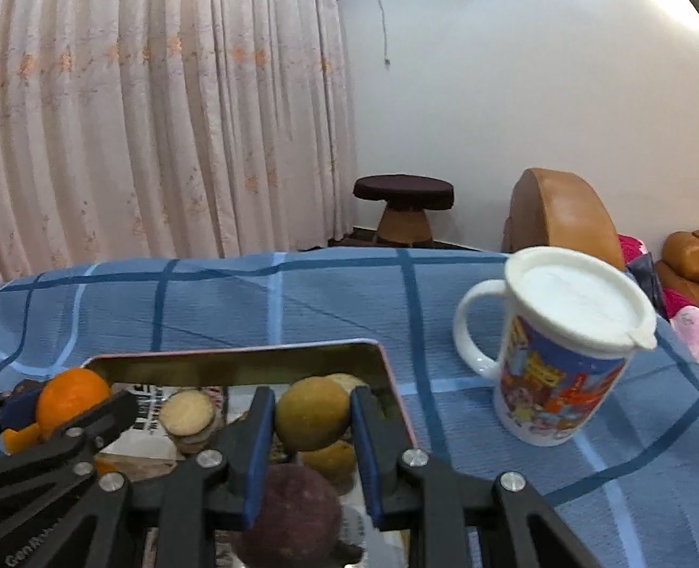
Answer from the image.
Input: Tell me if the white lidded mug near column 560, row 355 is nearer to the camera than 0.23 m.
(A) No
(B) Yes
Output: B
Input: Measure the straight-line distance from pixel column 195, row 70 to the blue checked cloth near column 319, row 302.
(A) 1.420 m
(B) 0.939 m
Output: A
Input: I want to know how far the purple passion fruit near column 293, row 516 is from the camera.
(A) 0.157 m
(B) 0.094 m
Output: B
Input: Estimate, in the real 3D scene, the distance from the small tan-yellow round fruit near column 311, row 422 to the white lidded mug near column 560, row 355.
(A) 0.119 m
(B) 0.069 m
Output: A
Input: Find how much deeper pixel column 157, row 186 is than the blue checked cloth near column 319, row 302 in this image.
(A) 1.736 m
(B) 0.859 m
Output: B
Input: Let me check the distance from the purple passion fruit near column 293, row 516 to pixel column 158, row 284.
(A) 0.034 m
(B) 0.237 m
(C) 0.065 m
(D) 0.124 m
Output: B
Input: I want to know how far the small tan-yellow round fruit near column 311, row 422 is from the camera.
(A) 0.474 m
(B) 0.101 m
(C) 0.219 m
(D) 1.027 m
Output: B
